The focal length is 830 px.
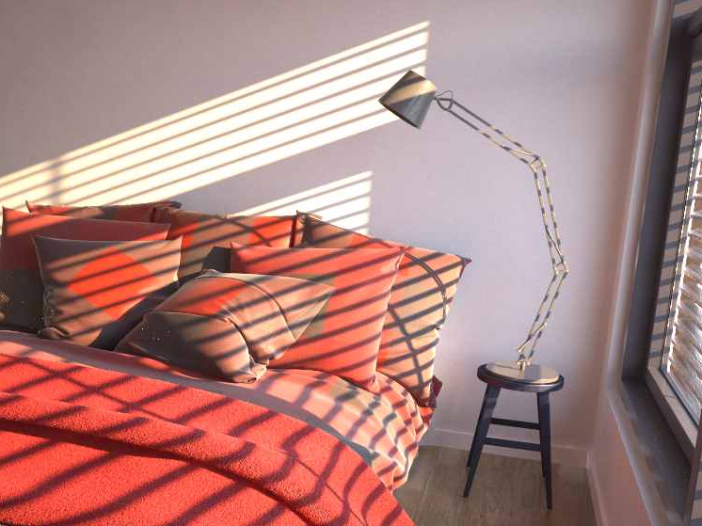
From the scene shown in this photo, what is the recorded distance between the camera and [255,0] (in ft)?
12.4

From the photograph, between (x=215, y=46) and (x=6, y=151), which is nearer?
(x=215, y=46)

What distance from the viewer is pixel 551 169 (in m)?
3.61

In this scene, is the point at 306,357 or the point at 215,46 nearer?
the point at 306,357

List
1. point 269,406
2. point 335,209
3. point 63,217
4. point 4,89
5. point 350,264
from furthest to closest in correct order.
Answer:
1. point 4,89
2. point 335,209
3. point 63,217
4. point 350,264
5. point 269,406

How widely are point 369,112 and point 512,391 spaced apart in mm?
1394

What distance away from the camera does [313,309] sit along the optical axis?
10.1 ft

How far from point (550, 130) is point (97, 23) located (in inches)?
84.2

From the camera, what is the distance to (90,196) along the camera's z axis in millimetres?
4056

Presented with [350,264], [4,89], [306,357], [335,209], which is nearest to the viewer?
[306,357]

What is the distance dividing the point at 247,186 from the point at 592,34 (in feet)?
5.29

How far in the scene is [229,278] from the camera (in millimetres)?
3073

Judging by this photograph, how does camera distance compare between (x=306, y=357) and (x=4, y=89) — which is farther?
(x=4, y=89)

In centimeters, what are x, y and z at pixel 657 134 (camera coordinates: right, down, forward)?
(116, -48, 328)

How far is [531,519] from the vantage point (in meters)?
3.09

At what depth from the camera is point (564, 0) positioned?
11.6 ft

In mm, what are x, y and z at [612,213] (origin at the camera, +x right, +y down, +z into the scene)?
(1087, -205, 3577)

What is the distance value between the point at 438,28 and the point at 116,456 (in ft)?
7.92

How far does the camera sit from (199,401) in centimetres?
226

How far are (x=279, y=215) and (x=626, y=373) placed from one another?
1.58 metres

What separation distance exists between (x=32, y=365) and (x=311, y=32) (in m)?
2.05

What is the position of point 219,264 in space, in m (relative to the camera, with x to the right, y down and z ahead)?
(-0.55, 0.01, 3.49)

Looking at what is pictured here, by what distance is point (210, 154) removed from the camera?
391cm
